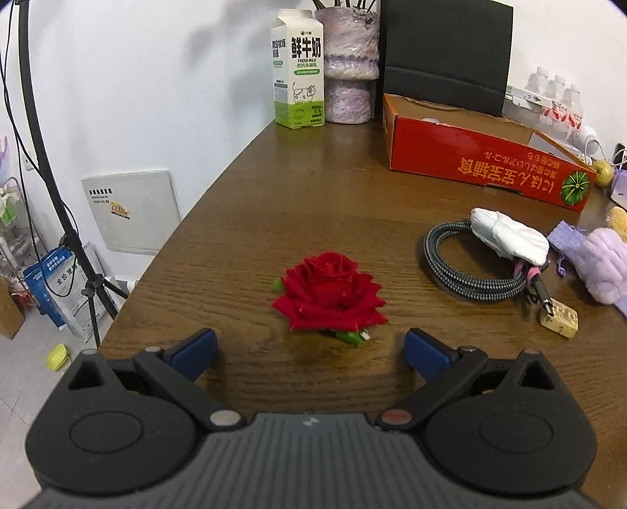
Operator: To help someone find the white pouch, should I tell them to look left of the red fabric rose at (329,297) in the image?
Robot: No.
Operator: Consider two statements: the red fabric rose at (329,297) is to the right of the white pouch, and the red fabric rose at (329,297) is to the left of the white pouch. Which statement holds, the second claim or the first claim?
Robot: The second claim.
